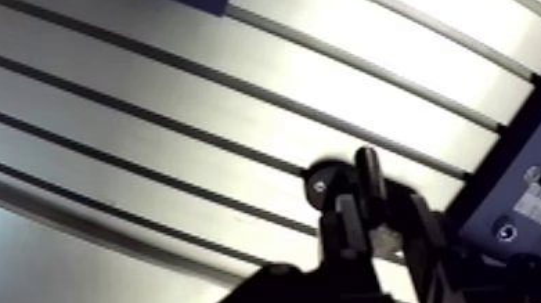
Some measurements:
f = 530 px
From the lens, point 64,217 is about 18 in away.
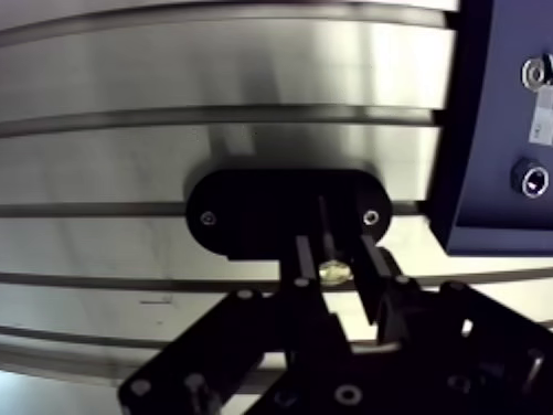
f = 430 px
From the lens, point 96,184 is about 8 in away.
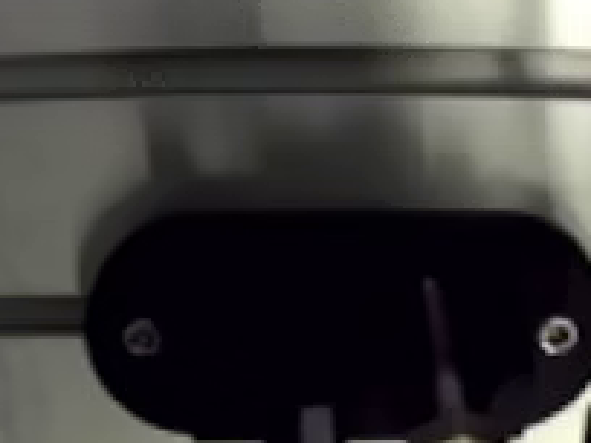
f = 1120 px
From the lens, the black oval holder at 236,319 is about 8 in away.
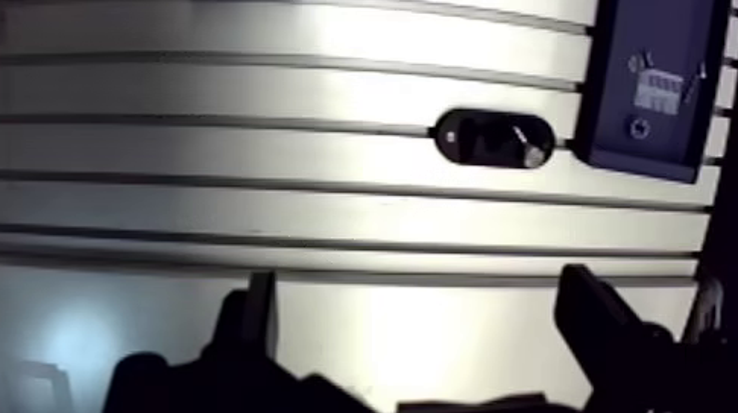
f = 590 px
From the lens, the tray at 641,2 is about 18 in away.
